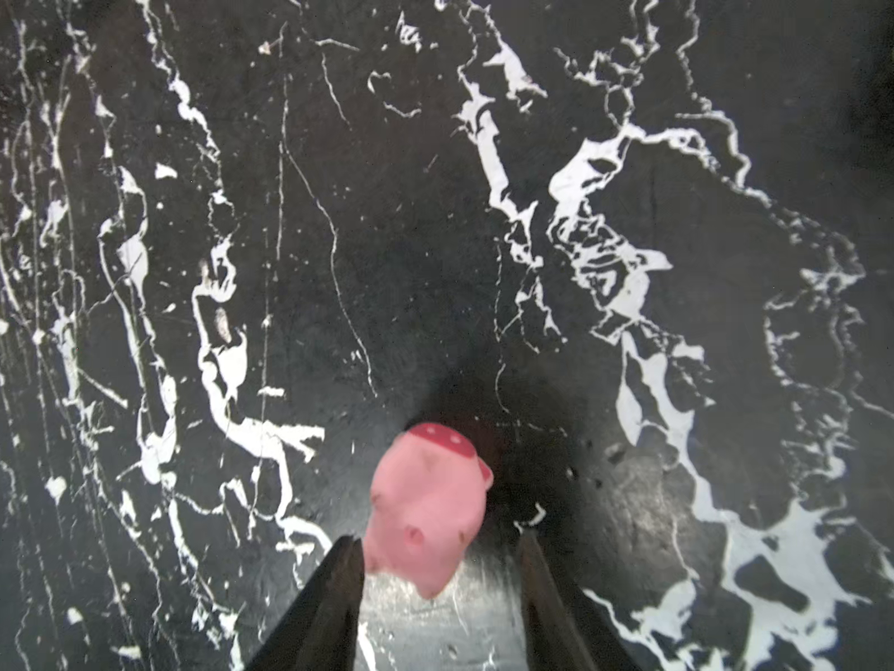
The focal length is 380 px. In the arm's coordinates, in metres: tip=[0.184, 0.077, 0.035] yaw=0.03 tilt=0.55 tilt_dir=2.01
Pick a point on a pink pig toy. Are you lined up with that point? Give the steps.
Pink pig toy: at (425, 510)
Going straight down, the gripper lands at: (444, 554)
Offset right in the image ≈ -0.004 m
Offset up in the image ≈ 0.011 m
Image right, in the arm's axes = (cos(yaw), sin(yaw)) = (cos(0.03), sin(0.03)) = (1.000, 0.030)
Image up, in the arm's axes = (-sin(yaw), cos(yaw)) = (-0.030, 1.000)
Move = offset right · image right + offset up · image up = -0.004 · (1.000, 0.030) + 0.011 · (-0.030, 1.000) = (-0.004, 0.011) m
New position = tip + move = (0.184, 0.077) + (-0.004, 0.011) = (0.180, 0.088) m
Distance to move = √((-0.004)² + 0.011²) = 0.012 m
Lined up (within 0.02 m)? 0.012 < 0.02, so yes
